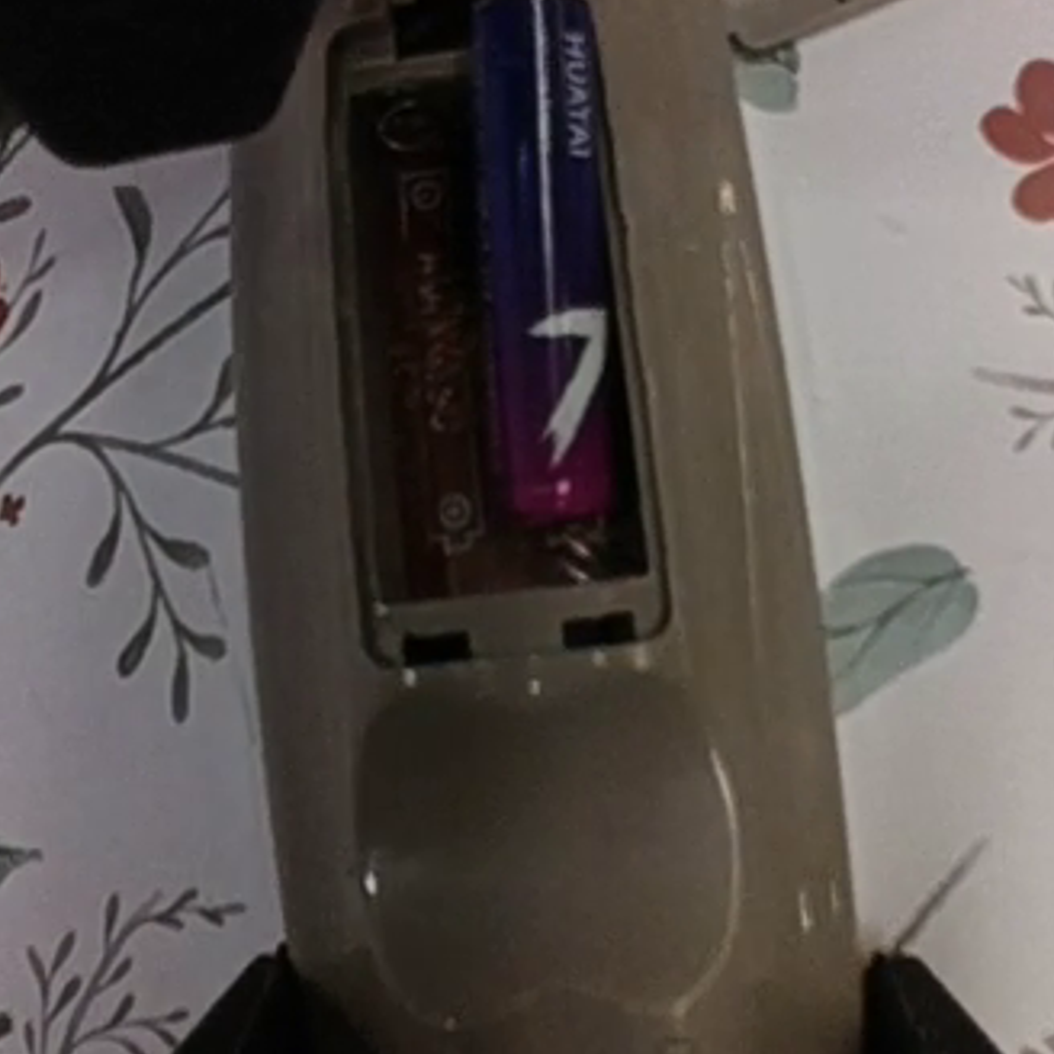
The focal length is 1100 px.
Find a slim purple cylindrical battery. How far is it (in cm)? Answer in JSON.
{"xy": [531, 36], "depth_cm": 8.7}
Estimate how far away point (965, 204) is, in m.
0.10
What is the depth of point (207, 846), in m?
0.11
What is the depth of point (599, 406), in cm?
8.6
